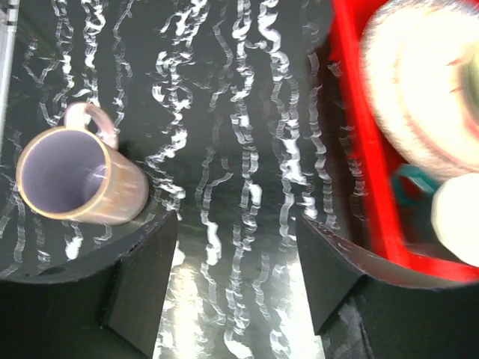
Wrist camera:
Laterally, the mauve cup at column 73, row 177 lies away from the gripper tips by 19.3 centimeters to the left.
The forward distance from the fingertips along the tool axis to the mauve cup at column 73, row 177 is 14.0 centimeters.
